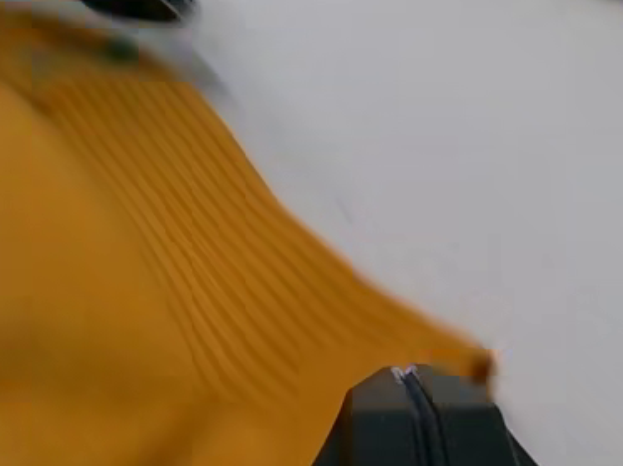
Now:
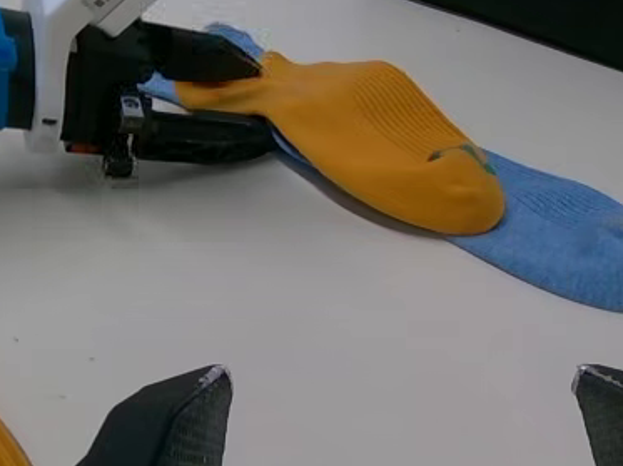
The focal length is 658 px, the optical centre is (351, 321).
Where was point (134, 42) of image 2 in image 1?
out of view
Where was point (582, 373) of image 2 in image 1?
on the gripper
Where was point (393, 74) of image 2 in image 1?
out of view
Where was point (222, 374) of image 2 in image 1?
on the gripper
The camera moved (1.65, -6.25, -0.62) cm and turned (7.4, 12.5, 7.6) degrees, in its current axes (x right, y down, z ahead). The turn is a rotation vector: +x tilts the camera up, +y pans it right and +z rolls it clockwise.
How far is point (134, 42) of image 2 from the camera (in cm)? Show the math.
In image 1: out of view, so can't triangulate
Depth ≈ 27.1 cm
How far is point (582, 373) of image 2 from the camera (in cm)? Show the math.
In image 1: it moves with the camera, so can't triangulate
Depth ≈ 10.1 cm
